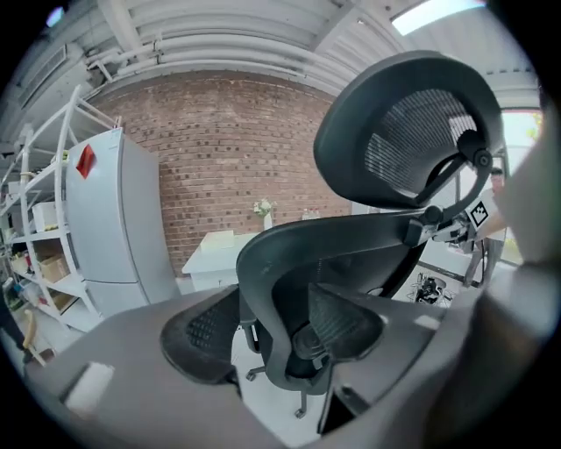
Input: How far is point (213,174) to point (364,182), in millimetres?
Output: 1238
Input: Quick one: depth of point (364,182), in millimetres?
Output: 125
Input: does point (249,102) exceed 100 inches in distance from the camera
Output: no
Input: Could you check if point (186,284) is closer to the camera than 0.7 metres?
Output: no
